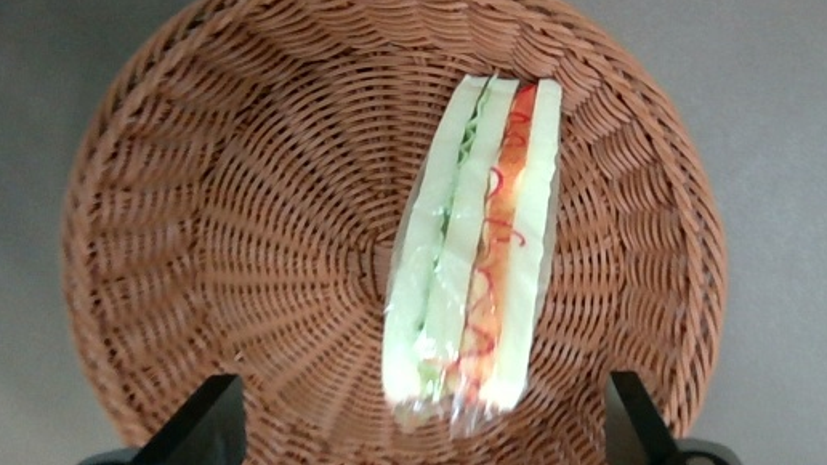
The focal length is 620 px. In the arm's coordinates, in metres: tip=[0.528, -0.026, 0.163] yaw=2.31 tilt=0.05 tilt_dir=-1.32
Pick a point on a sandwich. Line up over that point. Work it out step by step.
Sandwich: pixel (476, 241)
Going straight down, the gripper lands at: (478, 307)
Gap right in the image ≈ -0.001 m
Gap up in the image ≈ 0.020 m
Image right, in the arm's axes = (cos(yaw), sin(yaw)) = (cos(2.31), sin(2.31)) = (-0.674, 0.739)
Image up, in the arm's axes = (-sin(yaw), cos(yaw)) = (-0.739, -0.674)
Move = gap right × image right + gap up × image up = -0.001 × (-0.674, 0.739) + 0.020 × (-0.739, -0.674) = (-0.014, -0.014) m
Target = tip + move = (0.528, -0.026) + (-0.014, -0.014) = (0.514, -0.040) m
Length of the move = √((-0.014)² + (-0.014)²) = 0.01980 m
Lined up already (within 0.02 m)? 0.01980 < 0.02, so yes
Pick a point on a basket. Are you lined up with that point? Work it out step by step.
Basket: pixel (199, 188)
Going straight down, the gripper lands at: (478, 307)
Gap right in the image ≈ -0.146 m
Gap up in the image ≈ 0.027 m
Image right, in the arm's axes = (cos(yaw), sin(yaw)) = (cos(2.31), sin(2.31)) = (-0.674, 0.739)
Image up, in the arm's axes = (-sin(yaw), cos(yaw)) = (-0.739, -0.674)
Move = gap right × image right + gap up × image up = -0.146 × (-0.674, 0.739) + 0.027 × (-0.739, -0.674) = (0.078, -0.126) m
Target = tip + move = (0.528, -0.026) + (0.078, -0.126) = (0.606, -0.152) m
Length of the move = √(0.078² + (-0.126)²) = 0.148 m
Lined up (within 0.02 m)? 0.148 ≥ 0.02, so no
